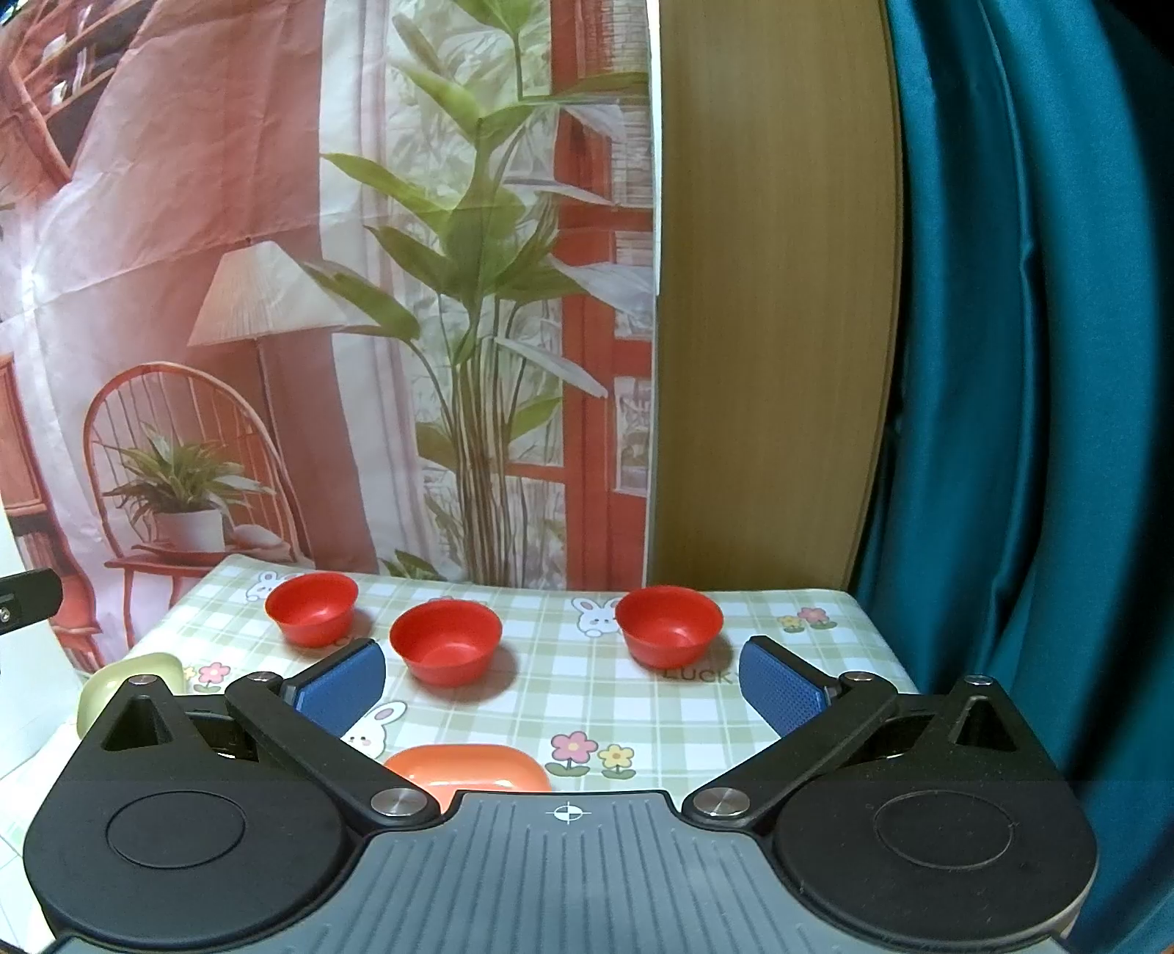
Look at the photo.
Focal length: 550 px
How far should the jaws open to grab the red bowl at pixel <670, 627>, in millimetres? 110 mm.
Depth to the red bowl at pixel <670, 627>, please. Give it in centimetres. 61.0 cm.
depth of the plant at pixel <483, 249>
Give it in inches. 22.5 in.
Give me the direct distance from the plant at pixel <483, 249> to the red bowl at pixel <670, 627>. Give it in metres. 0.486 m.
